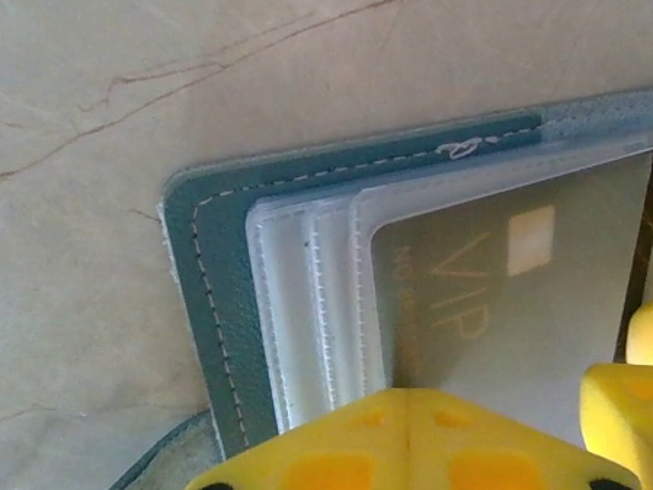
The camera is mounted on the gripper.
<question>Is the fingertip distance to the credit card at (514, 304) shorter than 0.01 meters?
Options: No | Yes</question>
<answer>No</answer>
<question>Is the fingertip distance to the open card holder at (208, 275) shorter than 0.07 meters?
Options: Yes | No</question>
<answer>Yes</answer>
